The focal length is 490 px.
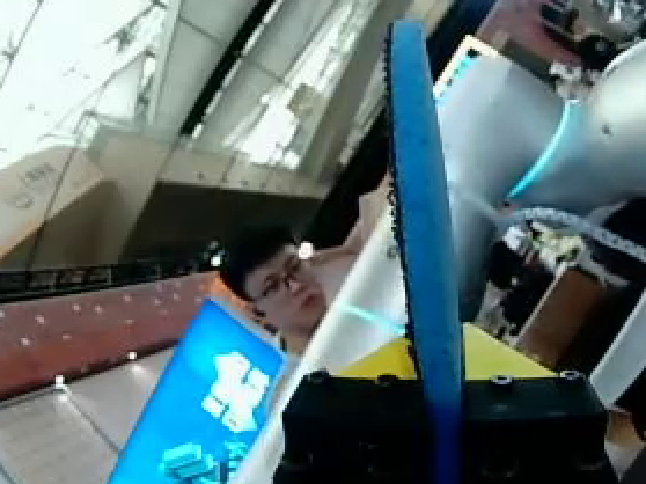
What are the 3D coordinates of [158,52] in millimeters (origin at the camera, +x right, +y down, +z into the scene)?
(-1898, -1944, 4875)

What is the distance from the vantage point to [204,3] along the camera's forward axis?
4989 millimetres

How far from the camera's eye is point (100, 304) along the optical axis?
3788mm

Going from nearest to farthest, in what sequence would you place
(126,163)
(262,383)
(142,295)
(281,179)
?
(262,383) → (142,295) → (126,163) → (281,179)

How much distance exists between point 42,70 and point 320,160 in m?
4.461

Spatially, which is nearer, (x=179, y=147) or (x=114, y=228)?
(x=114, y=228)

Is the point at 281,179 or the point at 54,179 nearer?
the point at 54,179

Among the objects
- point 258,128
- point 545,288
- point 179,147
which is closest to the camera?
point 545,288

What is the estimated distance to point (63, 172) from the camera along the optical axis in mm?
4508

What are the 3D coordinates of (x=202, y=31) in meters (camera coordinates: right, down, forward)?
(-1.509, -2.341, 5.216)

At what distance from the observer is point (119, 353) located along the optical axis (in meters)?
3.333

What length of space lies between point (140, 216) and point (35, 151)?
1.620m

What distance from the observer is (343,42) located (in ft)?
21.409

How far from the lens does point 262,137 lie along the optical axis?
6828 mm

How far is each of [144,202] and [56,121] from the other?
4.976 ft

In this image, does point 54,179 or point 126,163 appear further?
point 126,163

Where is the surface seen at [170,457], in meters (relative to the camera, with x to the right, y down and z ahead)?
(-0.562, 0.752, 1.529)

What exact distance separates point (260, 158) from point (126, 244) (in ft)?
7.960

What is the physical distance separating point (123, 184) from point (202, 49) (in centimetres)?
180.0

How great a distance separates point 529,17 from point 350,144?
11.159 ft

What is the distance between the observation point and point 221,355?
1476mm

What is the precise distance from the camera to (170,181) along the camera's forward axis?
5.745 m

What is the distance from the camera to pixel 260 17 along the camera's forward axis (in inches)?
222.95
